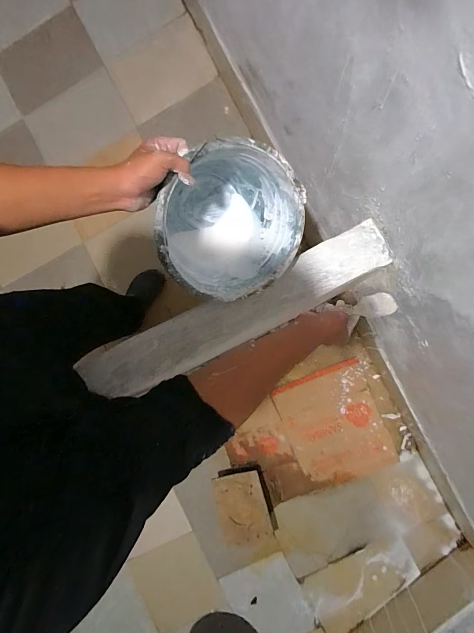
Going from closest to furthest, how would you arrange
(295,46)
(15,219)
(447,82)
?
(447,82), (15,219), (295,46)

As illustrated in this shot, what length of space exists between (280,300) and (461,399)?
0.402 m

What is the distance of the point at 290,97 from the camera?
81.9cm

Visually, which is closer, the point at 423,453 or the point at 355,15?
the point at 355,15

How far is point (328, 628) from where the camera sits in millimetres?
1311

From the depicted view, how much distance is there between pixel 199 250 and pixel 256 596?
4.600 feet

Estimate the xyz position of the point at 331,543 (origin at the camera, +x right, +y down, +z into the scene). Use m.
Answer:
(0.360, 0.866, 1.343)

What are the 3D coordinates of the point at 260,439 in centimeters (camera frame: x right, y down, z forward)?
(8.9, 46.7, 133.2)

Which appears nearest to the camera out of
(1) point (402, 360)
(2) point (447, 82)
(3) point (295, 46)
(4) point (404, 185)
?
(2) point (447, 82)

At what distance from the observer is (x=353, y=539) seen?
1.330 meters

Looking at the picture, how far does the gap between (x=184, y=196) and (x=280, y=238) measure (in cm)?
19.9

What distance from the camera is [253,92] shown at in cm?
104.7

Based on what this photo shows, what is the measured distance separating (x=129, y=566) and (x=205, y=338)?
1.645 meters

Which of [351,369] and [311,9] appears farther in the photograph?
[351,369]

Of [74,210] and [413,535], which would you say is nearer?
[74,210]

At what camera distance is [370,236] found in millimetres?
684

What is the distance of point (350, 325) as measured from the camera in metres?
0.661

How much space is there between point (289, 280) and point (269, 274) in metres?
0.078

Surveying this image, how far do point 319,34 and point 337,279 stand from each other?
15.79 inches

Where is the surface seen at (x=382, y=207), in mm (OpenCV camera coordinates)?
(255, -192, 618)

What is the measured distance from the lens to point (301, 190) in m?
0.583

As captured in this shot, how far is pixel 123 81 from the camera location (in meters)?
1.577

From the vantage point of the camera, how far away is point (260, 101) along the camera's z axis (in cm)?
103.6
